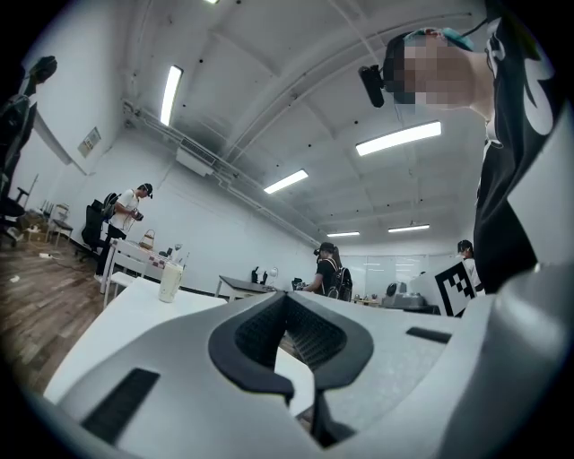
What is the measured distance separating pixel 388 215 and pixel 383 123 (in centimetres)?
324.3

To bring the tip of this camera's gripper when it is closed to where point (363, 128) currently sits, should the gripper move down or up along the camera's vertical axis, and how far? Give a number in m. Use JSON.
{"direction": "up", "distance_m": 1.866}

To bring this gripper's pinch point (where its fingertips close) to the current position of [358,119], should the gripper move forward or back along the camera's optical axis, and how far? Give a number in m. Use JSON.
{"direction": "forward", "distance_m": 1.740}

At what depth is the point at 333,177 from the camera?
11.192 feet

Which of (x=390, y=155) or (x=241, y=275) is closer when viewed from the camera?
(x=390, y=155)

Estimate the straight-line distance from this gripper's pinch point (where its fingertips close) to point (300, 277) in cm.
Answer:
583.3

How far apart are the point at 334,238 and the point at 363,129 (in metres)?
4.704

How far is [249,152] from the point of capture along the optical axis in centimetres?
311.3

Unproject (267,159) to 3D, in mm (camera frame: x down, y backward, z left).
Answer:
(-1745, -3261, 479)

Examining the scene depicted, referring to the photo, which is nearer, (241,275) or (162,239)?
(162,239)

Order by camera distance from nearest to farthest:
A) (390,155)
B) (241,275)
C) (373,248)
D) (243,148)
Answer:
(390,155)
(243,148)
(241,275)
(373,248)

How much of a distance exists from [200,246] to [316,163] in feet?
11.797

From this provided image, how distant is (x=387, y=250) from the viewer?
434.1 cm

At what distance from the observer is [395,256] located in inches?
161.02

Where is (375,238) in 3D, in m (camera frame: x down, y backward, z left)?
(0.498, -4.817, -3.554)

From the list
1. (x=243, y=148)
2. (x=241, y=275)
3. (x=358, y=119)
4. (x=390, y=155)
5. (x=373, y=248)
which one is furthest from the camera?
(x=373, y=248)

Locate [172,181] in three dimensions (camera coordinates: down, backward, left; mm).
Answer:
(-1129, -2705, 2846)

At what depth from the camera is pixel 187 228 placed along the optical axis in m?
2.952

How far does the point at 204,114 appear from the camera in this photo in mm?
2031

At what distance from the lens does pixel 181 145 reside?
2.191 meters

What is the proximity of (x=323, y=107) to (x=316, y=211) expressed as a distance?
12.453 feet

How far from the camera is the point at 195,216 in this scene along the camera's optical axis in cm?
310.0

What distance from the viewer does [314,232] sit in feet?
20.436

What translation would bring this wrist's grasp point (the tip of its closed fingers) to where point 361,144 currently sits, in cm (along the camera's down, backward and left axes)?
(-117.8, -143.8, -102.9)

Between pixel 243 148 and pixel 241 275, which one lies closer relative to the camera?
pixel 243 148

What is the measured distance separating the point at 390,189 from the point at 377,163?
1.092 meters

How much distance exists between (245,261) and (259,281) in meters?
0.837
